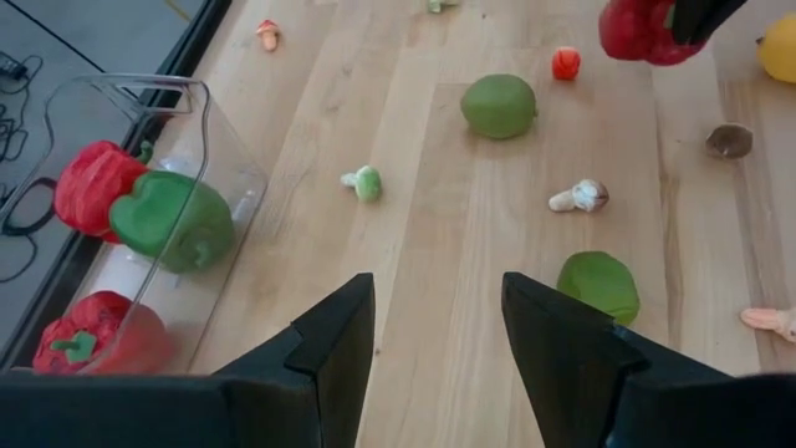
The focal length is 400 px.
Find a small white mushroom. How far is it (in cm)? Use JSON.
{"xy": [587, 197], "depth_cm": 29.0}
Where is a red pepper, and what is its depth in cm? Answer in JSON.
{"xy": [78, 342], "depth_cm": 26.3}
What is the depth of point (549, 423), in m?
0.08
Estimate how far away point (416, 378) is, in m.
0.28
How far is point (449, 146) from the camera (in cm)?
35.8
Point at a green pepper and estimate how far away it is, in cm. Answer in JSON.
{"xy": [144, 212], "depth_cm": 29.8}
